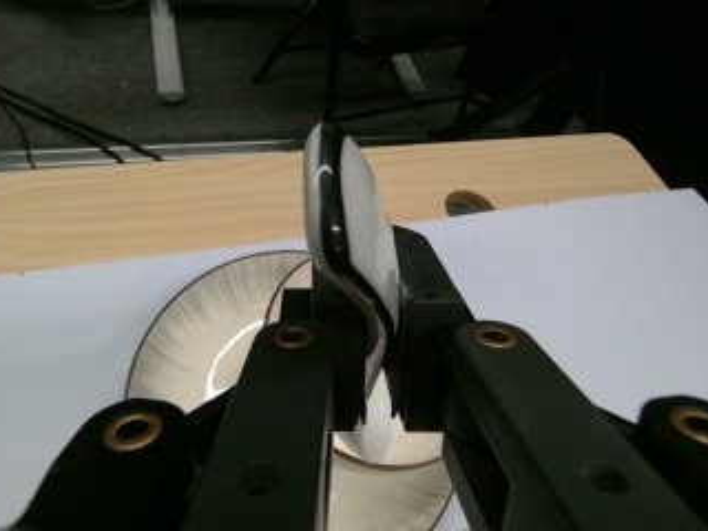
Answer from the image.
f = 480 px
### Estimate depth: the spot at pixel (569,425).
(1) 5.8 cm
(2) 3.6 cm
(1) 5.8 cm

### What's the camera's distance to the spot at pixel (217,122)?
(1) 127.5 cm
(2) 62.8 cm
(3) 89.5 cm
(1) 127.5 cm

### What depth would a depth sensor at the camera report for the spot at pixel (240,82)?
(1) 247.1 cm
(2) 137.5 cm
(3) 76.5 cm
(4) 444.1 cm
(2) 137.5 cm

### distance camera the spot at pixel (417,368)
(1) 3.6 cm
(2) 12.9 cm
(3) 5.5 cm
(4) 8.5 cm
(4) 8.5 cm

